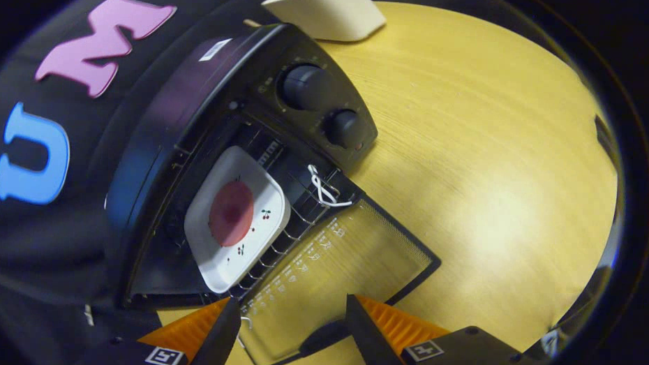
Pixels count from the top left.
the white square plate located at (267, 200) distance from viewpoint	21.9 cm.
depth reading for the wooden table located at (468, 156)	18.3 cm.
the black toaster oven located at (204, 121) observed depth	11.7 cm.
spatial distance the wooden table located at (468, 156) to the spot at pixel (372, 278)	15.8 cm.
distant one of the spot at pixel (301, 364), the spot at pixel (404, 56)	The spot at pixel (404, 56).
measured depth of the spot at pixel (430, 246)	17.6 cm.
